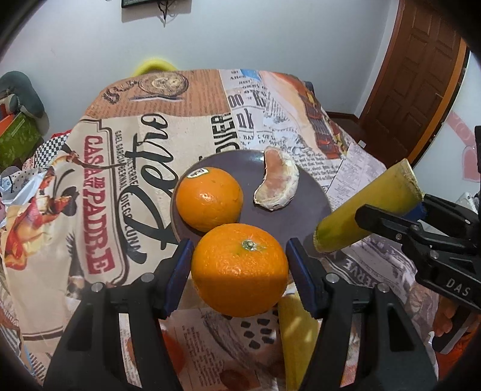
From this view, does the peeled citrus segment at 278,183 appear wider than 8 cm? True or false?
false
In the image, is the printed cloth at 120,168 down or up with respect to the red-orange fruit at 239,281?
up
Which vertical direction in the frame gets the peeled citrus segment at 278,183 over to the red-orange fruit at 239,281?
down
